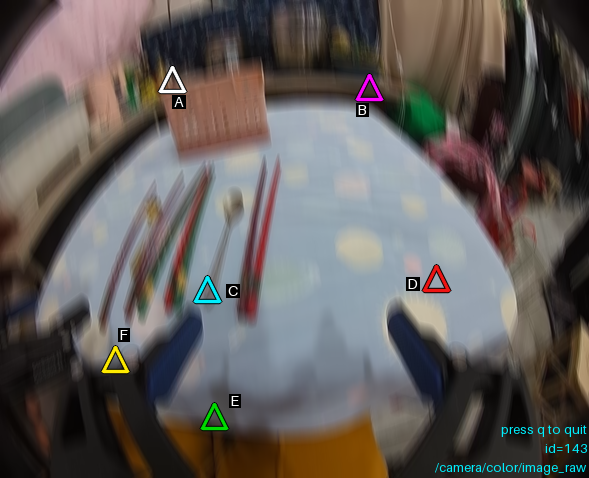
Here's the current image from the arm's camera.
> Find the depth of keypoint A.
89.0 cm.
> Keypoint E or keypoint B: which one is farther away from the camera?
Keypoint B.
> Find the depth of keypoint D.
19.1 cm.
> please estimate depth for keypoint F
14.6 cm.
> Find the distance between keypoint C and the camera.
19.6 cm.
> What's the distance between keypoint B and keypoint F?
102.8 cm.
